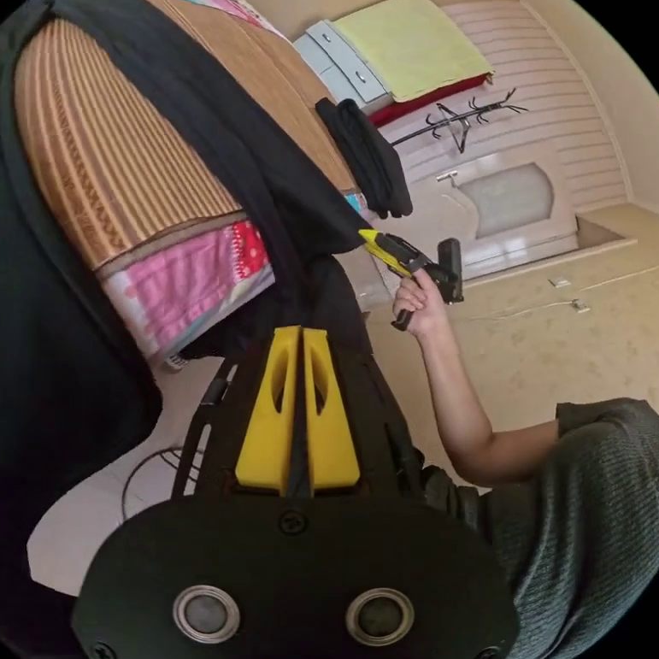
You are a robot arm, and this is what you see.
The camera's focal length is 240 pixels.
So how far away from us is point (x=420, y=280) in this picture? (Unit: mm)

352 mm

Judging from the image, how far is point (x=253, y=183) from point (x=438, y=268)? (Unit: mm)

294 mm

closer one? point (x=480, y=266) / point (x=438, y=268)

point (x=438, y=268)

I'm trying to tell which is farther from the camera, point (x=240, y=284) or point (x=158, y=445).

point (x=158, y=445)

Give the depth of point (x=253, y=183) relative to the camera. (Unit: mm)

210 mm

